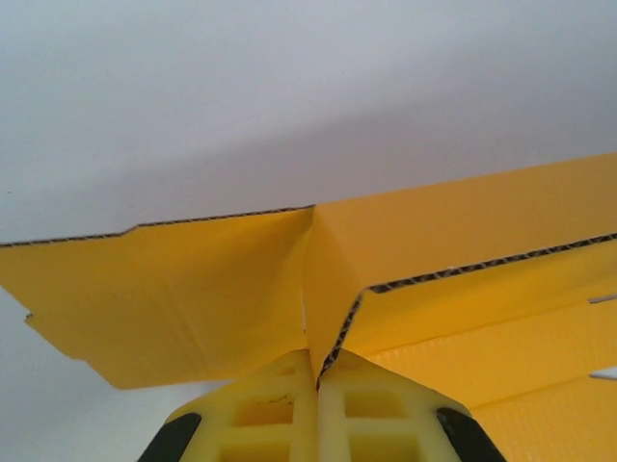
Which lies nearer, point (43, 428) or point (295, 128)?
point (43, 428)

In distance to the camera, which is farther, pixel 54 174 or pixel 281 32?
pixel 281 32

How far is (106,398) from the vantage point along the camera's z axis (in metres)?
0.169

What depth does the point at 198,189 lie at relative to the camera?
20.1 centimetres

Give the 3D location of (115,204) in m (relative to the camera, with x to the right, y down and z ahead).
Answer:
(-0.098, -0.014, 0.194)

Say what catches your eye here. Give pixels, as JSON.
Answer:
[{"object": "paper box", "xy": [193, 298]}]

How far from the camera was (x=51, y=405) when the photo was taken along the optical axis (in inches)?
6.55

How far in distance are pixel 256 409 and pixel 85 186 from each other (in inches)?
6.75

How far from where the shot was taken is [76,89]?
20.9 cm

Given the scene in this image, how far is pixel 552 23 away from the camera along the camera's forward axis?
264 millimetres

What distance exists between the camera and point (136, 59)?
218 millimetres

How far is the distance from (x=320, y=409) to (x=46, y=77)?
0.777 ft

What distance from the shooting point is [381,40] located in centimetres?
24.2

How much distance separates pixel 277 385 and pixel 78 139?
0.191 m

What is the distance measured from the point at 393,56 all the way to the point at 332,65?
0.137 feet

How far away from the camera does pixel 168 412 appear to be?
0.559 ft

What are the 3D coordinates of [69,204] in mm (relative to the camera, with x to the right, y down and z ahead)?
(-121, -14, 191)

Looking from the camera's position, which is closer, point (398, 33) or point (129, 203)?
point (129, 203)
